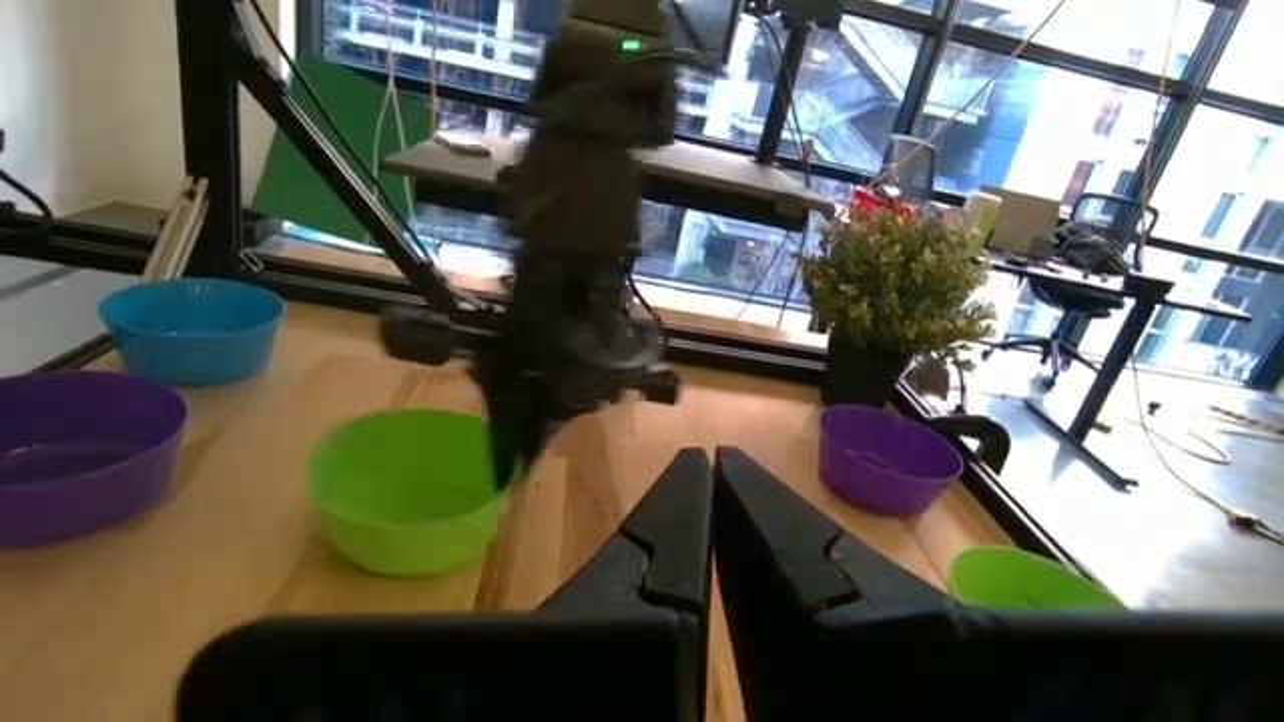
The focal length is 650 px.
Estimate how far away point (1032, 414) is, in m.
3.233
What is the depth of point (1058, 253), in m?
2.664
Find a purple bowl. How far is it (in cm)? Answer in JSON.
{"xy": [91, 422], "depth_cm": 39.0}
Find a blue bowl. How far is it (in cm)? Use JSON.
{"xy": [221, 309], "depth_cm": 54.1}
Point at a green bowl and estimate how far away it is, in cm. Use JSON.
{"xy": [408, 502], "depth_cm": 40.8}
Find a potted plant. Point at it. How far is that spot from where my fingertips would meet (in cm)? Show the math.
Where the fingertips would meet: at (717, 473), depth ≈ 10.9 cm
Potted plant: at (893, 273), depth ≈ 58.6 cm
Forward = object depth - fingertip depth = 58.6 - 10.9 = 47.7 cm
Right of the fingertips ≈ 20.5 cm
Down from the fingertips ≈ -9.9 cm
Distance = sqrt(forward^2 + right^2 + down^2) = sqrt(47.7^2 + 20.5^2 + (-9.9)^2) = 52.9 cm
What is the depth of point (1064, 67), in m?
3.317
